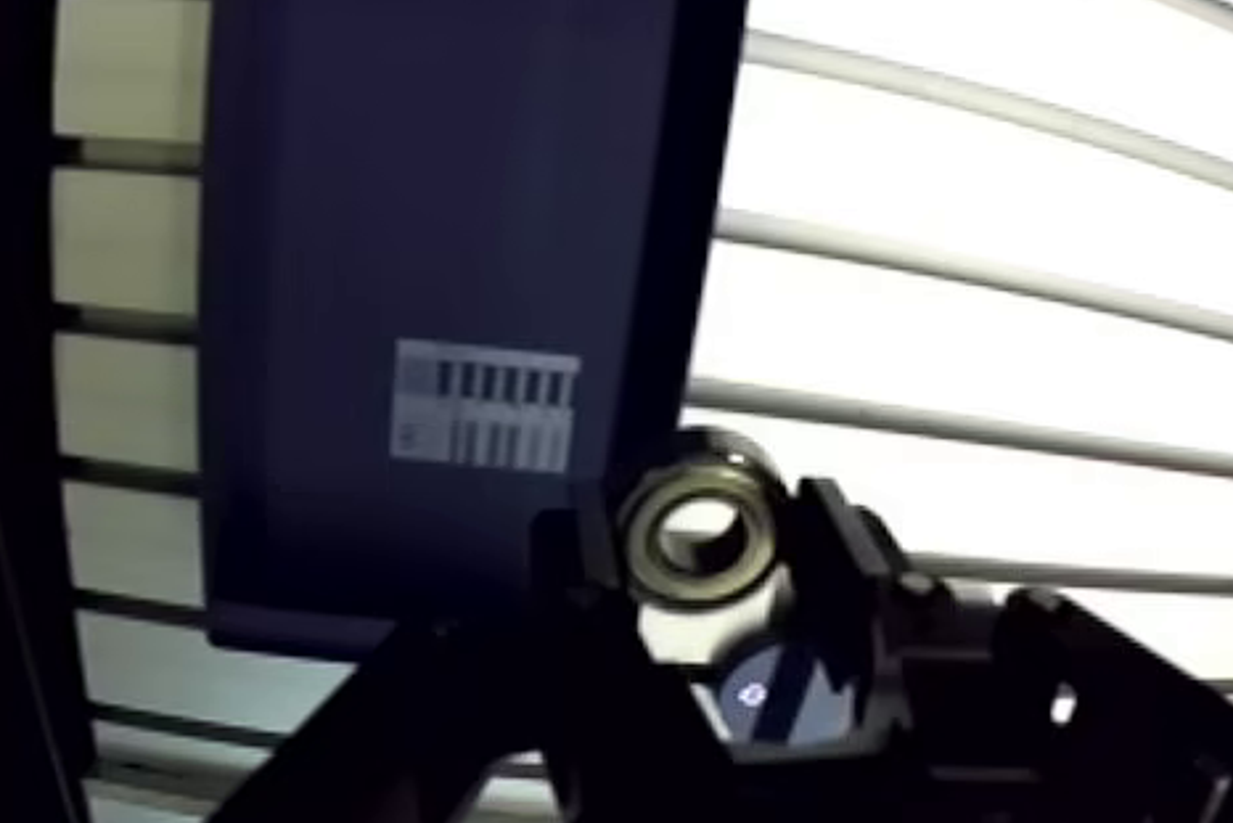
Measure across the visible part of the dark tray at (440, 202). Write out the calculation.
Physical span ~ 12.7 cm
Edges: (203, 270), (700, 302)
Span in pixels = sqrt((700 - 203)**2 + (302 - 270)**2) = 498 px
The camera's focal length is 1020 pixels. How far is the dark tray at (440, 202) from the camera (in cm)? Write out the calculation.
Distance = focal length * physical span / span in pixels = 1020 * 12.7 / 498 = 26.0 cm
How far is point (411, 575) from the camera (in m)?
0.304
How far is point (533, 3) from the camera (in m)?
0.242
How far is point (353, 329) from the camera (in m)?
0.273
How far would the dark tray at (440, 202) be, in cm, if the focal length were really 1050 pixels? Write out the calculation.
Distance = focal length * physical span / span in pixels = 1050 * 12.7 / 498 = 26.8 cm
